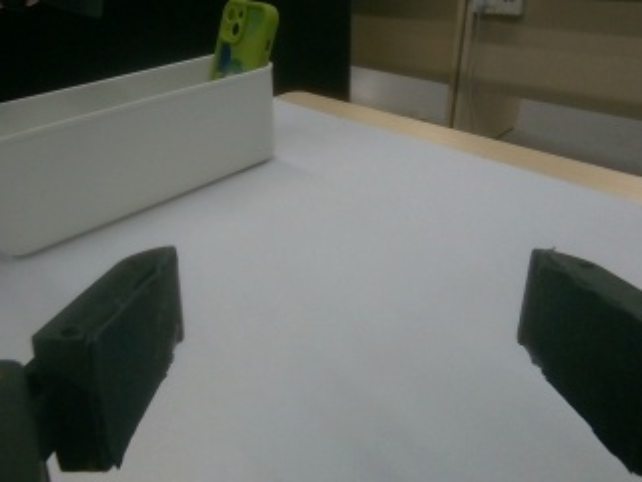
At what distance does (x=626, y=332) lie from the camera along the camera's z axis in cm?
7.0

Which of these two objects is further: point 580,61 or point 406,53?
point 406,53

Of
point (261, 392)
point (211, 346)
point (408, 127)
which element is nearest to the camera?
point (261, 392)

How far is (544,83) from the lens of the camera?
1511 mm

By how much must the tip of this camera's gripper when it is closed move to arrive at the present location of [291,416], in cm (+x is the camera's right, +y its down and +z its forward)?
(-2.0, 7.8, 10.1)

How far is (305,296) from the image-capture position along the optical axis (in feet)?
0.928

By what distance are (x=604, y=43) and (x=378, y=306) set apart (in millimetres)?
1499

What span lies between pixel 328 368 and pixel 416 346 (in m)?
0.052

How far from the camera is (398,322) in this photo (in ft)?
0.856

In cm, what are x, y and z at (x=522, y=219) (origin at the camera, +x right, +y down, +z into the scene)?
(15.7, -1.6, 34.3)

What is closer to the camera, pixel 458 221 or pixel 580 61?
pixel 458 221

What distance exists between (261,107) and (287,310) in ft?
0.737

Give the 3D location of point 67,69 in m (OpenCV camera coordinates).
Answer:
(-0.442, -0.299, 0.741)

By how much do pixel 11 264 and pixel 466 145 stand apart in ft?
1.520

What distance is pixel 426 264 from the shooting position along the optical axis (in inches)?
11.98

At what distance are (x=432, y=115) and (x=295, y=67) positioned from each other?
1373mm

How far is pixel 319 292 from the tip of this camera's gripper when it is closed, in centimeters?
17.5

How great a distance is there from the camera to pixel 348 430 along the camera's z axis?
0.205 m

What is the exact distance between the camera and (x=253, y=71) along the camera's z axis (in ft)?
1.290

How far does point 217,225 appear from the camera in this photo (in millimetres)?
356

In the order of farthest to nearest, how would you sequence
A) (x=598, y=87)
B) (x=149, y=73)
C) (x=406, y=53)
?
1. (x=406, y=53)
2. (x=598, y=87)
3. (x=149, y=73)

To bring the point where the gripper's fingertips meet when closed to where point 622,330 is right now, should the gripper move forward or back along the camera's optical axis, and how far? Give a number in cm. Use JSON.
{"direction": "back", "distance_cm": 4.1}

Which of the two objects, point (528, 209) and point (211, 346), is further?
point (528, 209)

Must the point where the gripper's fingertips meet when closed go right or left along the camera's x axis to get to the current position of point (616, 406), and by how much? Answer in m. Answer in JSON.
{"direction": "right", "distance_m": 0.043}

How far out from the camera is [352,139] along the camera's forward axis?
0.491 meters

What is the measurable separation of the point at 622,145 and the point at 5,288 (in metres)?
2.342

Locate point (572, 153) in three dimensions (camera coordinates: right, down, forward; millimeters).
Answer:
(1109, -385, 1940)
